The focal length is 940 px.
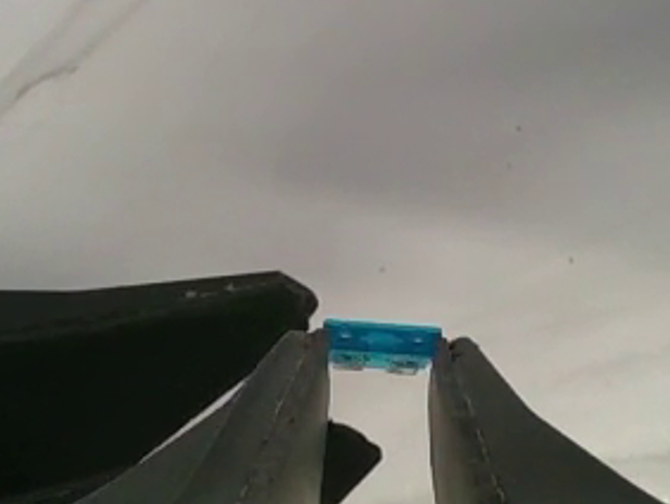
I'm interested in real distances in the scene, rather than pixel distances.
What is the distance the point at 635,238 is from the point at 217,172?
0.175 meters

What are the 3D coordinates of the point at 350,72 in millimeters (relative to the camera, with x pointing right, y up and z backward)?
(6, 64, -331)

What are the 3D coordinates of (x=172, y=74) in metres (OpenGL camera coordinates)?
(-0.067, 0.073, -0.390)

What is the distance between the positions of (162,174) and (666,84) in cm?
21.7

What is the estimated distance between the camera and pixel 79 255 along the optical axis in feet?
1.437

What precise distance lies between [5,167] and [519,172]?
286mm

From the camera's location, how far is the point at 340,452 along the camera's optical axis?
15.0 centimetres

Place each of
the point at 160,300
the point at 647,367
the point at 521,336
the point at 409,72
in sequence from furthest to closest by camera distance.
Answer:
the point at 409,72
the point at 521,336
the point at 647,367
the point at 160,300

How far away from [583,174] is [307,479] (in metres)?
0.187

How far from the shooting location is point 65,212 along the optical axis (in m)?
0.443

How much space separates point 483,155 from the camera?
29.9 centimetres

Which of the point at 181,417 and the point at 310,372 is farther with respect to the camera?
the point at 181,417

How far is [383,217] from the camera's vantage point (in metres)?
0.326

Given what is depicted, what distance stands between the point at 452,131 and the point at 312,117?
61 millimetres

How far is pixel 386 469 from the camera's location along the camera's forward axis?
1.086 feet

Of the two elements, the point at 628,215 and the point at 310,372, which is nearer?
the point at 310,372

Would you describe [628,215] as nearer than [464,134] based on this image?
Yes

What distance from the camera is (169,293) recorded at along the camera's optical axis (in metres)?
0.173

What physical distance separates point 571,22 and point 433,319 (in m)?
0.107

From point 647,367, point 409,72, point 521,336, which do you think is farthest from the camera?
point 409,72

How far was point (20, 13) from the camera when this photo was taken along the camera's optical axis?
1.499ft

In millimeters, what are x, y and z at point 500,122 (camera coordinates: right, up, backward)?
(53, 41, -295)

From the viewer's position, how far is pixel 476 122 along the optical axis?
0.301 meters
